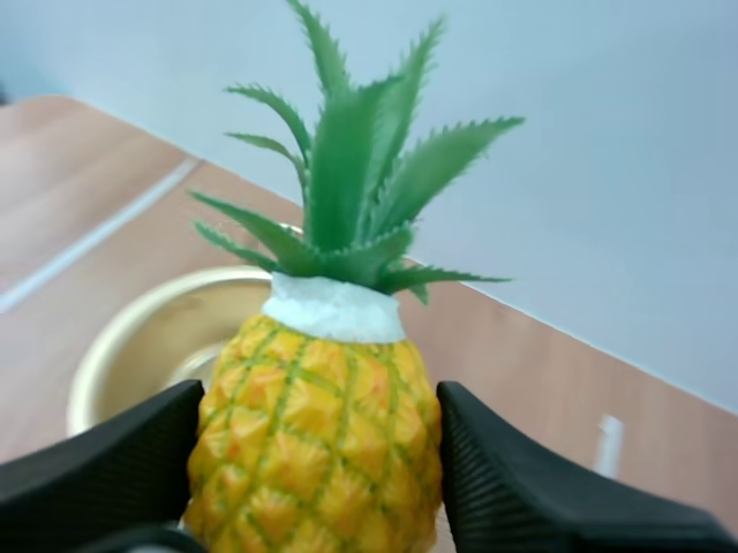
How far into the scene is the yellow pineapple near (313,393), counting from the camera?
a) 4.2 centimetres
b) 8.9 centimetres
c) 1.9 centimetres
d) 19.2 centimetres
Answer:
b) 8.9 centimetres
What is the Euclidean distance between pixel (21,38) and the yellow pineapple near (313,393)?
a) 109.7 centimetres
b) 60.6 centimetres
c) 198.7 centimetres
Answer:
b) 60.6 centimetres
Looking at this photo, is pixel (295,303) or pixel (276,88) farther from where the picture was taken?
a) pixel (276,88)
b) pixel (295,303)
Answer:
a) pixel (276,88)
Distance from camera: which is greater, pixel (588,159) or pixel (21,38)?
a) pixel (21,38)
b) pixel (588,159)
Answer:
a) pixel (21,38)
